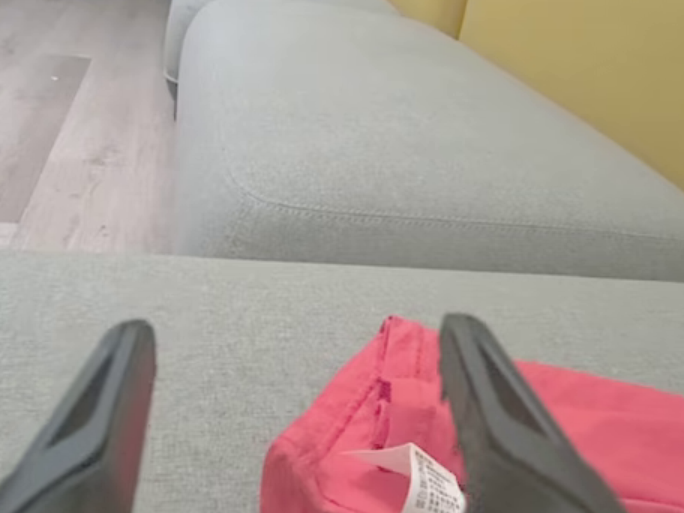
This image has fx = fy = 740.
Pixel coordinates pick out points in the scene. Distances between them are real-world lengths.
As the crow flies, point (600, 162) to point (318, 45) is 50 centimetres.
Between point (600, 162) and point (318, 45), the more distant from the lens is point (318, 45).
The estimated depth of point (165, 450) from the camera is 28 centimetres.
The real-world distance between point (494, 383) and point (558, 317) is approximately 38 centimetres.
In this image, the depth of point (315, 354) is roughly 36 centimetres.
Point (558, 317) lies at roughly 45 centimetres from the camera.
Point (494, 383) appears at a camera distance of 9 centimetres.
